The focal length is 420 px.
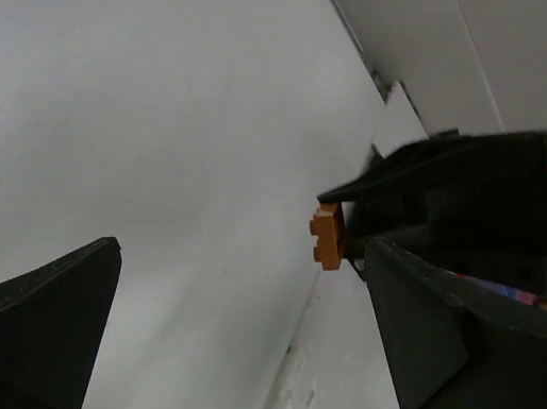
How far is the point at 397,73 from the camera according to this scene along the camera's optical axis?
0.761 meters

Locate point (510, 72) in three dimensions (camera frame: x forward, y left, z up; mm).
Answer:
(697, -391, 218)

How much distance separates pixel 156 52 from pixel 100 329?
0.288 m

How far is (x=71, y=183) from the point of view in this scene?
283mm

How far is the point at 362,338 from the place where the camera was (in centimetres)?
52.6

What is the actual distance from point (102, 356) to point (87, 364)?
0.178m

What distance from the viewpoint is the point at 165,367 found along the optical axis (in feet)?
1.034

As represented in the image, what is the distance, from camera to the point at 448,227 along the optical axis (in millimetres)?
262

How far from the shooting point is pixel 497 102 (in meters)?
0.739

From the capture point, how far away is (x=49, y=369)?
0.328 feet

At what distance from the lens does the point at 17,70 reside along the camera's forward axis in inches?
10.48

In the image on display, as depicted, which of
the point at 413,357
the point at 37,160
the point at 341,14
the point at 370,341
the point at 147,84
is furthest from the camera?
the point at 341,14

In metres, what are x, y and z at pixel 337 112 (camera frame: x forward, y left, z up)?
(0.583, -0.089, 0.129)

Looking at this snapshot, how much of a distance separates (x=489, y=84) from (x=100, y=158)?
67.2 cm

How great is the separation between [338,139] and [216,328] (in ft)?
1.055

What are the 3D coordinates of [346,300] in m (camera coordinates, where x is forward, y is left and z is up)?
(0.512, -0.088, -0.116)

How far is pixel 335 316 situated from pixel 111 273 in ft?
1.260

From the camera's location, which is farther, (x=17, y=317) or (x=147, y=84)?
(x=147, y=84)

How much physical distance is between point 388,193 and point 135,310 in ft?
0.651

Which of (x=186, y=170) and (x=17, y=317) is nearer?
(x=17, y=317)

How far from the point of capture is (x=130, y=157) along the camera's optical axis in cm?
32.1

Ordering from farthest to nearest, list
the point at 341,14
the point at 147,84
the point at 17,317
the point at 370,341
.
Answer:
the point at 341,14 → the point at 370,341 → the point at 147,84 → the point at 17,317

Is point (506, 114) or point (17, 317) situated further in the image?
point (506, 114)
